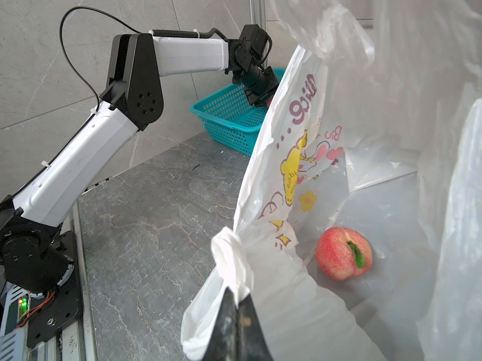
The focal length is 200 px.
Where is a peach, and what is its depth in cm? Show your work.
Pixel: (344, 250)
Edge pixels: (316, 260), (369, 244)
Size in the image = sqrt((369 - 316)^2 + (260 - 244)^2) = 55 px
Real size ≈ 6.9 cm
Depth = focal length * real size / size in the image = 200 * 6.9 / 55 = 25.1 cm
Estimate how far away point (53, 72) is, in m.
0.477
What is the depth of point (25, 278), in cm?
30.9
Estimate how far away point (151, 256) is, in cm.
37.5
